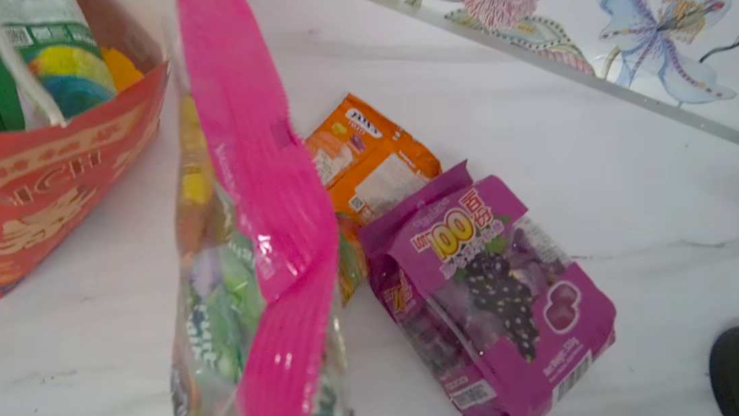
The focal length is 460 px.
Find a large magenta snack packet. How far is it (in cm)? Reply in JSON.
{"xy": [502, 312], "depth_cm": 33.9}
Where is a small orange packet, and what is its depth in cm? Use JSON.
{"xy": [375, 165], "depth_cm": 42.7}
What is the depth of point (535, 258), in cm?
37.0
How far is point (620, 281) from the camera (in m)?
0.433
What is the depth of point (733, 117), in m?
0.561
